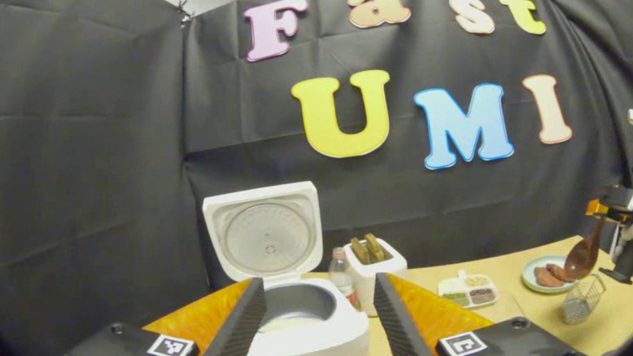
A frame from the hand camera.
A straight line from point 224,211 to the white toaster located at 375,266 would be 39.8 centimeters long.
Along the camera's viewing axis, point 342,76 is 89.0 centimeters out.
From the viewpoint of this photo, point 353,77 is 87.2 centimeters away.
From the viewpoint of this photo, the white toaster located at 375,266 is 61.8 centimeters away.
In this image, the depth of the white rice cooker located at 316,353 is roughly 31.6 centimeters.
The actual distance between the white rice cooker located at 316,353 and point 353,77 is close to 92.1 centimeters.
Judging by eye, the small bottle located at 339,267 is 64.8 centimeters from the camera.
